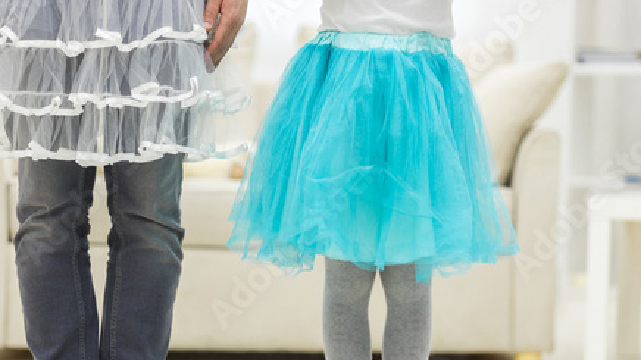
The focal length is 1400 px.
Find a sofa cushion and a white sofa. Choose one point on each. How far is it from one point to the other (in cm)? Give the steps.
Sofa cushion: pixel (516, 105), depth ≈ 421.2 cm
White sofa: pixel (263, 291), depth ≈ 417.4 cm
Difference across the image ≈ 94.3 cm
Depth difference = 421.2 - 417.4 = 3.8 cm
Total distance = sqrt(difference across the image^2 + depth difference^2) = sqrt(94.3^2 + 3.8^2) = 94.4 cm
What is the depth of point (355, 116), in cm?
279.0
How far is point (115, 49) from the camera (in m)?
2.73
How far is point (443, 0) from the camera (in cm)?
290.9
